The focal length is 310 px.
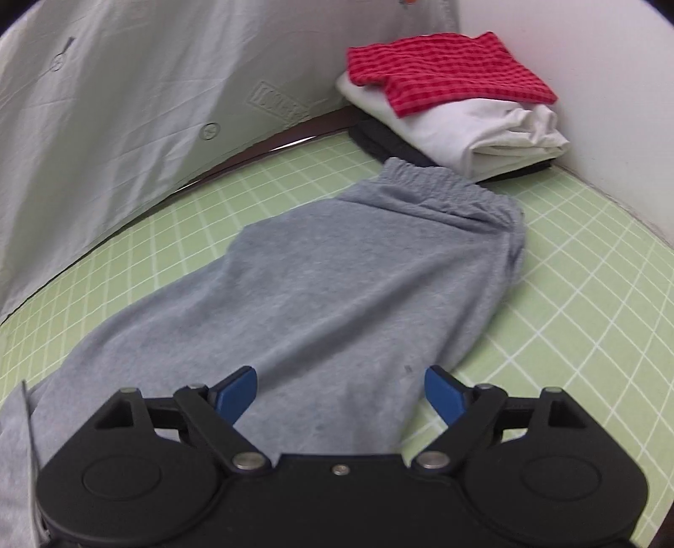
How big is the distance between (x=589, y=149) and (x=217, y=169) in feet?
1.987

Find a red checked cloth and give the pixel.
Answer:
(447, 72)

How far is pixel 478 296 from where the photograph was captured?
0.223 m

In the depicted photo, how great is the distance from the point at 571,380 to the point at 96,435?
0.877 feet

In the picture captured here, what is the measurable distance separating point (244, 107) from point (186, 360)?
36.7cm

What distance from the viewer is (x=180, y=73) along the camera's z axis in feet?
1.028

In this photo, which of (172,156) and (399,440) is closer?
(399,440)

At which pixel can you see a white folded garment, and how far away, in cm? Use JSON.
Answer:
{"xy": [476, 131], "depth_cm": 26.7}

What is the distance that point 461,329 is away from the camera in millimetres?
210

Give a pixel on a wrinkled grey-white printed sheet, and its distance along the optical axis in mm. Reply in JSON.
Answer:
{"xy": [127, 106], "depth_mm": 304}

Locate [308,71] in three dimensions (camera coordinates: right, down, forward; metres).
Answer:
(-0.056, -0.349, 0.402)

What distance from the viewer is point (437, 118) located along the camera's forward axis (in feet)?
0.963

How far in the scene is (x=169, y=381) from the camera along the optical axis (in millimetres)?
204

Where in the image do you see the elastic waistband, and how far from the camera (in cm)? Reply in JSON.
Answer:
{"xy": [438, 181], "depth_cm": 29.4}

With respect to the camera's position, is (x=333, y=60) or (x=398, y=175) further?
(x=333, y=60)

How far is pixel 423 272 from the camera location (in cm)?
23.6

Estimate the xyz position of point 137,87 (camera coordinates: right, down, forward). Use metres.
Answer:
(-0.290, -0.288, 0.295)

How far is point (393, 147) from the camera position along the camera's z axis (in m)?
0.377

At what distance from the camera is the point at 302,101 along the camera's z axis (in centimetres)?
44.0

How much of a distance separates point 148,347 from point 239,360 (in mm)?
99

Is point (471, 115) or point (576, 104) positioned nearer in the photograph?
point (471, 115)
